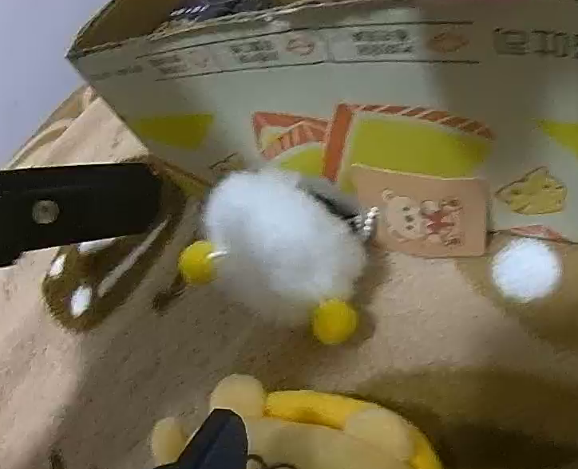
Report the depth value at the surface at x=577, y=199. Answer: From where the picture was taken, the surface at x=577, y=199 is about 14.3 cm away.
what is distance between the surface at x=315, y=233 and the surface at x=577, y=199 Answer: Between the surface at x=315, y=233 and the surface at x=577, y=199, the distance is 8.8 cm.
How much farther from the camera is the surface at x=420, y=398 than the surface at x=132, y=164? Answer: The difference in camera distance, the surface at x=420, y=398 minus the surface at x=132, y=164, is 3.4 cm.
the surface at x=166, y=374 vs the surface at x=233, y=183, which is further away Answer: Of the pair the surface at x=166, y=374 and the surface at x=233, y=183, the one farther out is the surface at x=166, y=374.
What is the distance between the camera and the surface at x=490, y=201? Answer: The camera sees the surface at x=490, y=201 at a depth of 16.5 cm.
